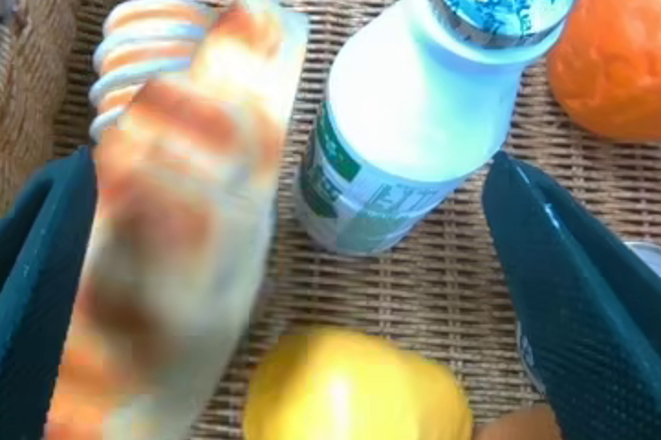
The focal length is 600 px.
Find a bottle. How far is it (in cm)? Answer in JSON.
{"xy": [425, 70], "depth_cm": 13.2}
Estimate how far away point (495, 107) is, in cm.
14.0
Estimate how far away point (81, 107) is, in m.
0.27
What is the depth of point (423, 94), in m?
0.14
